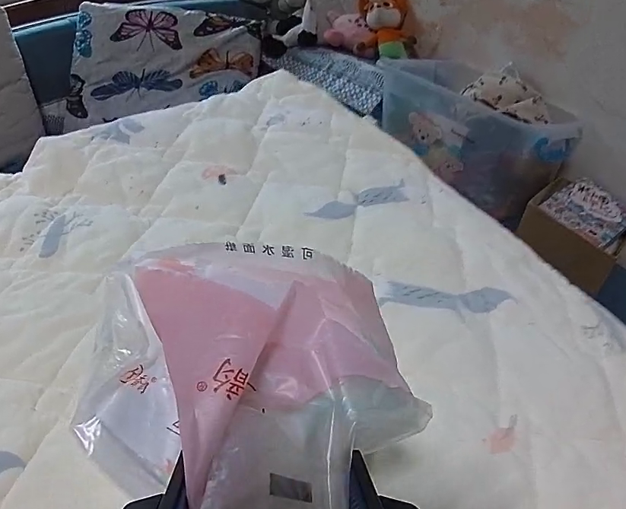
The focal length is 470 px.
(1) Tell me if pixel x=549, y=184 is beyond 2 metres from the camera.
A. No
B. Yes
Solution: A
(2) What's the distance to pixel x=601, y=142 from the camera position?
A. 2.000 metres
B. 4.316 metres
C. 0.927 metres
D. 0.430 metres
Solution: C
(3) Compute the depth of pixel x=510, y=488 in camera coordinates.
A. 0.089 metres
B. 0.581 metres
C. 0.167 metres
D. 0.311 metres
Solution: C
